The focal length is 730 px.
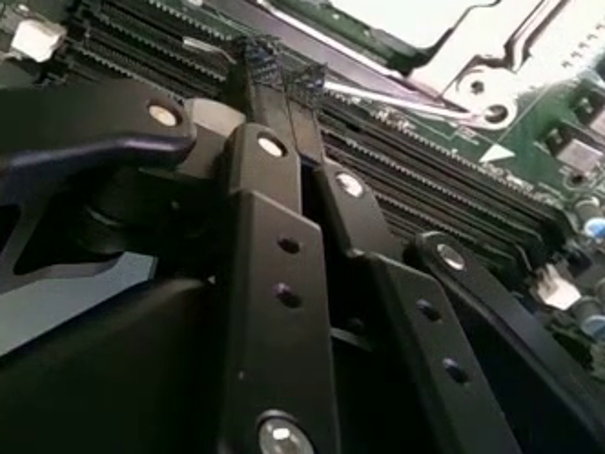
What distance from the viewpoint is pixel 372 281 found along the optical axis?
100mm

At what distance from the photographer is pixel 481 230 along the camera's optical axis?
8.04 inches

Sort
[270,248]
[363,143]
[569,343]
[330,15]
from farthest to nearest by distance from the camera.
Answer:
1. [569,343]
2. [363,143]
3. [330,15]
4. [270,248]

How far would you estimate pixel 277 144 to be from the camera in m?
0.121

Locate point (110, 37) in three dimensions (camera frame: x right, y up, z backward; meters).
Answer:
(-0.044, 0.043, -0.159)

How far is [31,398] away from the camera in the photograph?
0.211 feet

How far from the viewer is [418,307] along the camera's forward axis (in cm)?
9.8

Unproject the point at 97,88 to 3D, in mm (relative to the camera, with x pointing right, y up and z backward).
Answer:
(-31, 21, -106)

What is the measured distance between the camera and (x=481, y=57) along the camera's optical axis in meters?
0.169

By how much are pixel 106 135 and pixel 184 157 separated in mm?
17

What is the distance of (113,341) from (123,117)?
40mm

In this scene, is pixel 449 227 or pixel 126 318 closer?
pixel 126 318

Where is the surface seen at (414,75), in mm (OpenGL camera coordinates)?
(25, 35, -168)

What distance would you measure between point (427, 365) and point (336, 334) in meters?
0.014

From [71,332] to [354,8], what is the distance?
10.5 cm

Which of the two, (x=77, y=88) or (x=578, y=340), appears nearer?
(x=77, y=88)

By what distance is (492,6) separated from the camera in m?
0.158

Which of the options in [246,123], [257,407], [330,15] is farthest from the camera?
[330,15]

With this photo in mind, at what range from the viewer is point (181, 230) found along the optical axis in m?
0.112

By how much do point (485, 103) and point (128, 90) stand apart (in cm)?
9.6

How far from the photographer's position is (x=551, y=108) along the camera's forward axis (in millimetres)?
183

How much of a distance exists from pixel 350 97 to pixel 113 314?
0.112 meters

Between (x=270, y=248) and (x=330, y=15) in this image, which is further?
(x=330, y=15)
